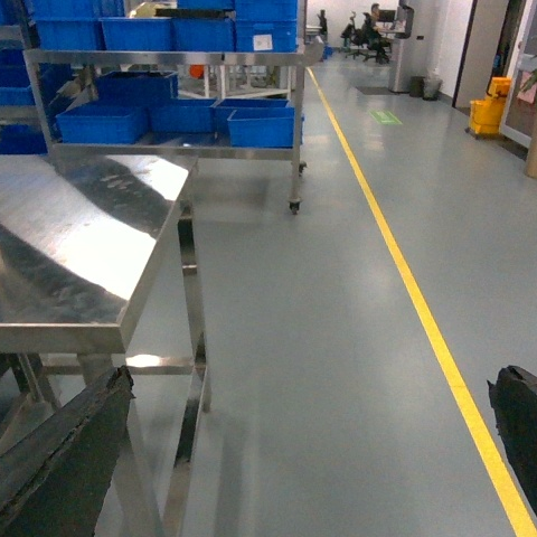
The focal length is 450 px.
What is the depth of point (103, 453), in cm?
8.6
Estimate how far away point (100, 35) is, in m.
2.388
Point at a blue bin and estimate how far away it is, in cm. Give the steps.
Position in the image: (153, 36)
Endpoints: (104, 34), (171, 34)
Size in pixels = 171 - 104 = 67 px
Real size: about 34.9 cm
Distance from the camera = focal length * real size / size in pixels = 450 * 34.9 / 67 = 234.4 cm
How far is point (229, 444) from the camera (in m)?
1.289
